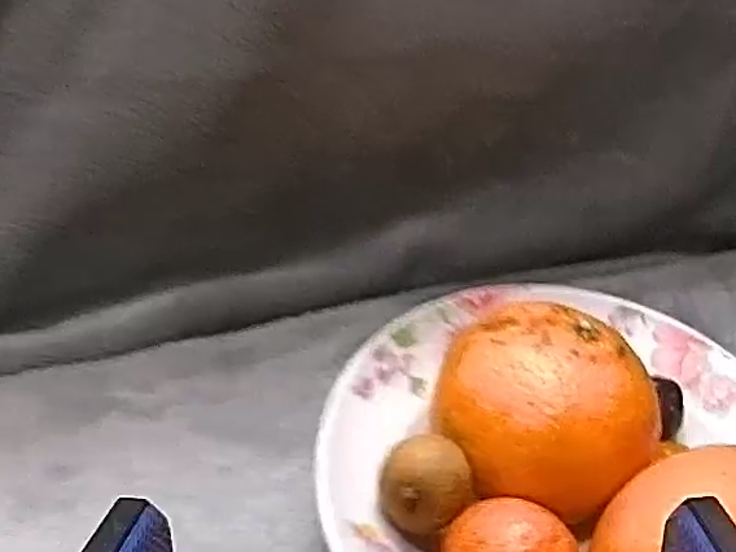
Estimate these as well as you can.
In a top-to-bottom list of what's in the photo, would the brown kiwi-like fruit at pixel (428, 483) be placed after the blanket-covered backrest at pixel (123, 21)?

yes

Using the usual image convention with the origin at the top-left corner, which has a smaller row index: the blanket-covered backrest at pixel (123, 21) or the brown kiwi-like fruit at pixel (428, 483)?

the blanket-covered backrest

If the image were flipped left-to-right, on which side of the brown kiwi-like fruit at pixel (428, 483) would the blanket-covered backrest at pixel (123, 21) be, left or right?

right

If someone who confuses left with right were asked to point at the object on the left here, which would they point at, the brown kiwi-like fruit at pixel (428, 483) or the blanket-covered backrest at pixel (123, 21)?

the brown kiwi-like fruit

